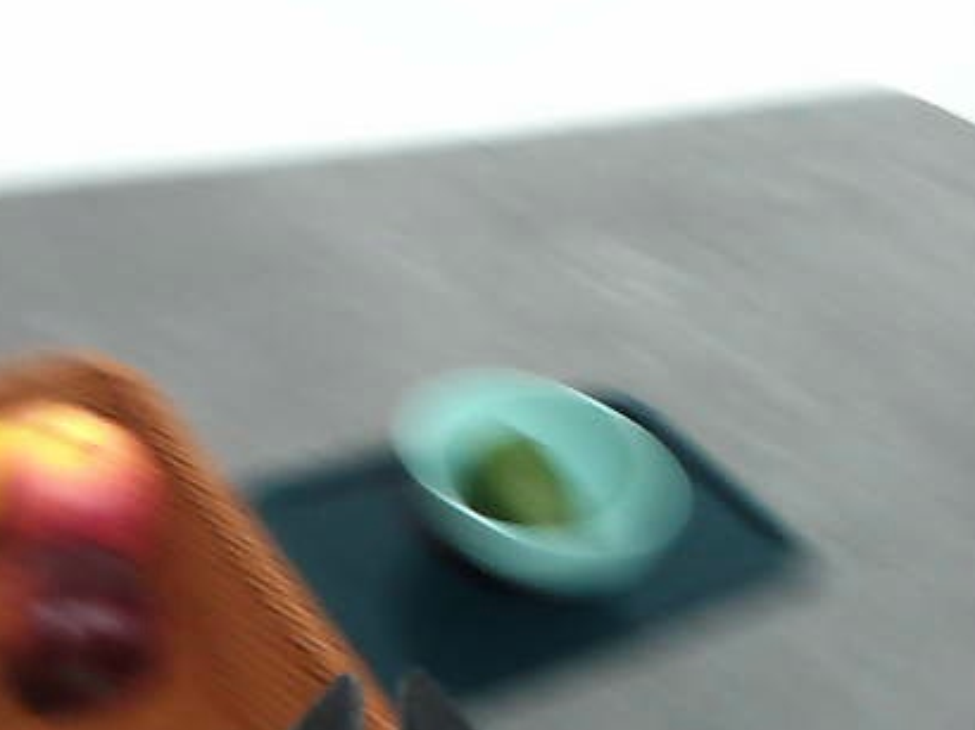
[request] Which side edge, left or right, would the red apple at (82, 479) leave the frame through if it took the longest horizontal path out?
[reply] right
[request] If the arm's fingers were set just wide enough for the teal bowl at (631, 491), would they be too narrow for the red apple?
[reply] no
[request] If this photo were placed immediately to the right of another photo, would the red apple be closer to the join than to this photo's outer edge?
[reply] yes
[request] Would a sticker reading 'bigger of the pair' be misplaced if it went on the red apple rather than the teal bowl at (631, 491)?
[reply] yes
